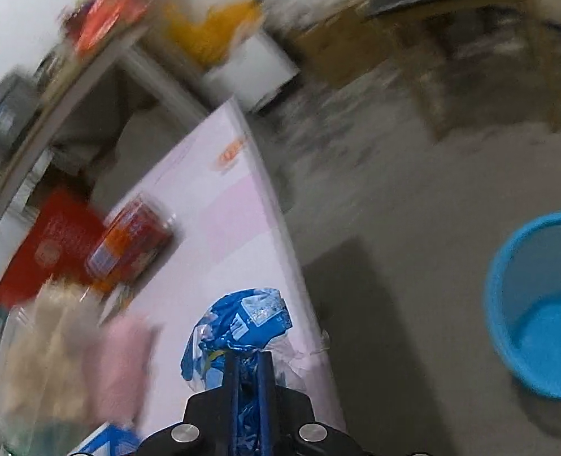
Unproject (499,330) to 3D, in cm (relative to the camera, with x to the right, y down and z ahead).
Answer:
(26.8, 11.1, 34.9)

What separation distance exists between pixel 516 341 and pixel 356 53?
3.995 feet

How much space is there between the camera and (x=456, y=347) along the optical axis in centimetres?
56.9

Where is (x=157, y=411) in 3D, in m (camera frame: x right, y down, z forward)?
(-0.099, 0.146, 0.242)

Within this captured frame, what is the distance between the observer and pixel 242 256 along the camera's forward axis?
0.983 ft

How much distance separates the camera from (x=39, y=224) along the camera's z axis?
1.181ft

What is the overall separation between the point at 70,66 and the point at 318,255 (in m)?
0.828

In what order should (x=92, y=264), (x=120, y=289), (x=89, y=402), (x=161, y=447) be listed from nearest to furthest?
(x=161, y=447)
(x=89, y=402)
(x=92, y=264)
(x=120, y=289)

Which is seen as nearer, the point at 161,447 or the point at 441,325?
the point at 161,447

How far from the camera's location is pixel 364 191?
0.950 m

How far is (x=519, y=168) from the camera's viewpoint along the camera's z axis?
69.5cm

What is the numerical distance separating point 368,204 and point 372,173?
117mm

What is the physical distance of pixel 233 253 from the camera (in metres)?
0.310

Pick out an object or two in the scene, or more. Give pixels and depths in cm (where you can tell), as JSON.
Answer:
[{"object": "blue mesh bin", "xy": [543, 271]}, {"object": "pink cloth", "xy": [125, 361], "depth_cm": 26.0}, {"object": "crumpled blue wrapper", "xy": [243, 316], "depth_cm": 13.1}, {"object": "red can", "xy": [130, 243], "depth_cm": 35.4}]

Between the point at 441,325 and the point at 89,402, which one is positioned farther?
the point at 441,325

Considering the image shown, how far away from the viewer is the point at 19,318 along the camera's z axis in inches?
9.34

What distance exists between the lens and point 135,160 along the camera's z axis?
1364mm

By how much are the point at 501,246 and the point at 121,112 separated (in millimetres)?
1788
